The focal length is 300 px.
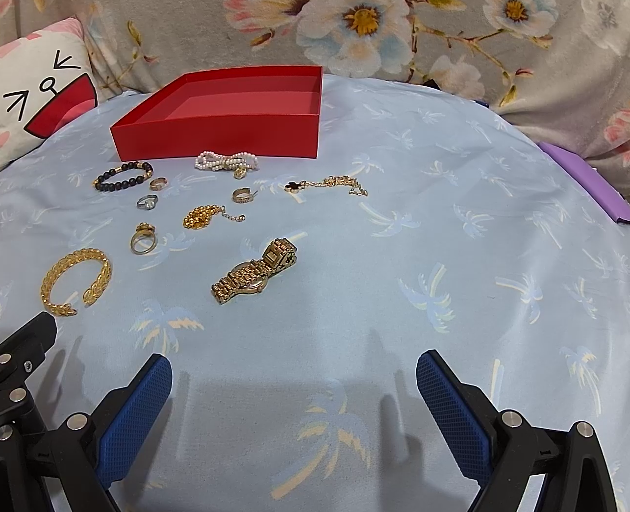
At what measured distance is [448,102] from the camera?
0.444 metres

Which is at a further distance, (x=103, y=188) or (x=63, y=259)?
(x=103, y=188)

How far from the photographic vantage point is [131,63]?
50.0 centimetres

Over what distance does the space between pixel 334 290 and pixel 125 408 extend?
12.9 centimetres

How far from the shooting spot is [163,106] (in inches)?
15.31

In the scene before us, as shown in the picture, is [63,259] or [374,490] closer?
[374,490]

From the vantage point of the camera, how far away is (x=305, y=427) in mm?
116

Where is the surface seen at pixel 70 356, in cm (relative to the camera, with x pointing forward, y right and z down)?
(12.4, -13.9, 5.6)

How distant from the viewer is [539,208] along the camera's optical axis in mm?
270

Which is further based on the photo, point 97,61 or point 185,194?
point 97,61

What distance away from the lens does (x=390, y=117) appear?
1.310 ft

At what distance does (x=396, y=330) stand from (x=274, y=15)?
58.8cm

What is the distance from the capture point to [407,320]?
16.2cm

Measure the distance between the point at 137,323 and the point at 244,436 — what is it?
8.9cm

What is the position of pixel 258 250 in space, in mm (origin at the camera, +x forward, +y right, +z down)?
(197, -37, -4)

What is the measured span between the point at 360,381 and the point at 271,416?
0.044m

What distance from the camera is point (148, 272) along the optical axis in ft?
0.577

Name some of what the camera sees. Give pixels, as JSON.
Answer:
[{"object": "clover chain bracelet", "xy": [326, 184]}]
